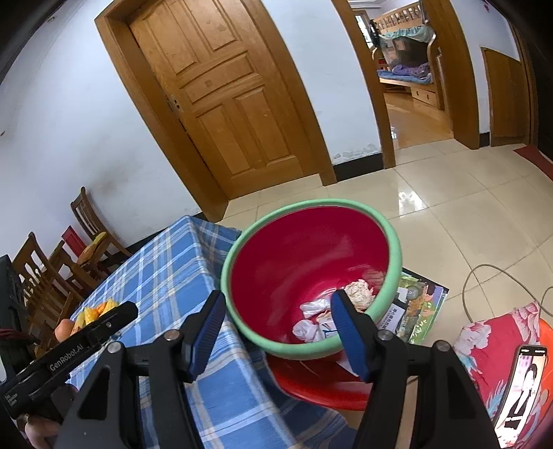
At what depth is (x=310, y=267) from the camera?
17.22 inches

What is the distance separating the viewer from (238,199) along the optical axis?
1.687 meters

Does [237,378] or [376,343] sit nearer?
[376,343]

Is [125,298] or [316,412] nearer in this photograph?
[316,412]

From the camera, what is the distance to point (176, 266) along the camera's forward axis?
338mm

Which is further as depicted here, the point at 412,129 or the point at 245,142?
the point at 412,129

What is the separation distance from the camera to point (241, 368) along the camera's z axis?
0.171m

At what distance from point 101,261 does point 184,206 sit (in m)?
1.329

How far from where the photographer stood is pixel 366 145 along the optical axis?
3.779 feet

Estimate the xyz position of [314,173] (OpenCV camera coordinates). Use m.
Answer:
(0.280, -0.501, 1.511)

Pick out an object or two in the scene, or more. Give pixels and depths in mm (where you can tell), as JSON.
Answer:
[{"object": "red stool", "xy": [311, 383]}, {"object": "picture book", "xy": [415, 307], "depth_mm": 373}, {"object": "blue plaid tablecloth", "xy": [166, 273], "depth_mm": 338}, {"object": "cable", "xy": [484, 265]}, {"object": "phone", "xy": [522, 380]}]

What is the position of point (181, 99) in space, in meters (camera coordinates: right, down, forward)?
(-0.680, -1.001, 1.154)

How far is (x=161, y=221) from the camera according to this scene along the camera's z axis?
1588mm

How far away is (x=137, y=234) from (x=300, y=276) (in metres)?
1.836

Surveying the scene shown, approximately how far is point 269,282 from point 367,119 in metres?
1.163

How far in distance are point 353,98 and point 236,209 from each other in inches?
44.48

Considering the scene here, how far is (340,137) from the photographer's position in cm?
113.1

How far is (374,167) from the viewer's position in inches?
48.70
